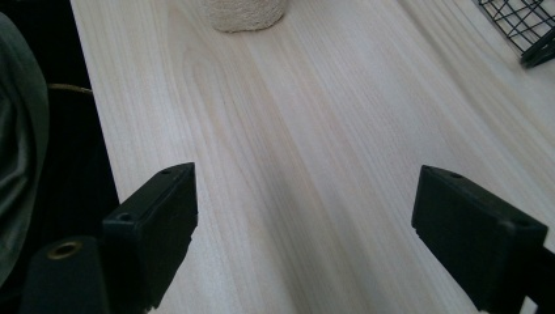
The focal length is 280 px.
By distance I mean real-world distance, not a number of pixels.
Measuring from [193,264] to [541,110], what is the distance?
0.674 feet

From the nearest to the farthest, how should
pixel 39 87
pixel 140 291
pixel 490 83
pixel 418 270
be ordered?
pixel 140 291, pixel 418 270, pixel 490 83, pixel 39 87

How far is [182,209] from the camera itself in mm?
86

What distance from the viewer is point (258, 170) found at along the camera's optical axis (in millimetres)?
163

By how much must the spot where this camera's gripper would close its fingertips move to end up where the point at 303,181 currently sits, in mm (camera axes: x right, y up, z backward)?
(6, -5, -46)

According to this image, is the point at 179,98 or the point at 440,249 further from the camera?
the point at 179,98

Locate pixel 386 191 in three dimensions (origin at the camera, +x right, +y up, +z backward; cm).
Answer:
(5.9, -1.8, -15.1)

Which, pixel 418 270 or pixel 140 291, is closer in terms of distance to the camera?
pixel 140 291

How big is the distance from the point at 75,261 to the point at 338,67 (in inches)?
6.33

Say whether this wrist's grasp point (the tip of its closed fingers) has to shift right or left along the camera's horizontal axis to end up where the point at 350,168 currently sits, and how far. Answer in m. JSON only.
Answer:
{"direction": "right", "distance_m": 0.032}

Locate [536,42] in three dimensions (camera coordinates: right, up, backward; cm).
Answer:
(13.7, 6.1, -14.9)

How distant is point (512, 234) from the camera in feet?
0.201

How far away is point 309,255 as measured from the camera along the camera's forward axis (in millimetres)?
147

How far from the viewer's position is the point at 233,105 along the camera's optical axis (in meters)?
0.176

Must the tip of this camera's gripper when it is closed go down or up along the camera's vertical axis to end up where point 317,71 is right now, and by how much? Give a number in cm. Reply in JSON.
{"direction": "up", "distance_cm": 6.2}

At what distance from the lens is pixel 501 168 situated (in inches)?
5.78

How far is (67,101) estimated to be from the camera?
0.313 m

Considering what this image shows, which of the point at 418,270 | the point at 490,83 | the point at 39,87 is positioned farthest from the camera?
the point at 39,87

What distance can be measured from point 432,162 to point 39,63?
0.409 metres

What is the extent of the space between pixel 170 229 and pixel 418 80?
0.156 m

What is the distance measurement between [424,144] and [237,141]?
105mm

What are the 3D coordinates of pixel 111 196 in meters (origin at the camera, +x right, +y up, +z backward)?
(-0.153, -0.036, -0.263)

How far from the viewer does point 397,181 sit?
0.152m

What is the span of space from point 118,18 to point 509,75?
10.18 inches

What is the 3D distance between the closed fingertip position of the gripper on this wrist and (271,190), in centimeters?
4.9

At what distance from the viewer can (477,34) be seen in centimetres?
16.8

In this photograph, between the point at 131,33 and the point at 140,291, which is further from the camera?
the point at 131,33
